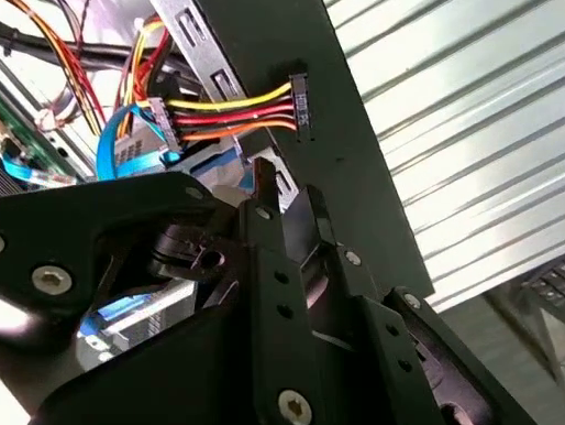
What's the z-distance of point (117, 45) from the camera? roughly 240 mm
Is point (469, 255) more than 1000 mm from where the picture was taken? Answer yes or no. no
Estimate the true distance between point (399, 205) and point (117, 45). roughly 176 mm
Nearer to camera: point (399, 205), or point (22, 221)? point (22, 221)
What depth would a depth sensor at the camera report for point (336, 249)? roughly 127 mm
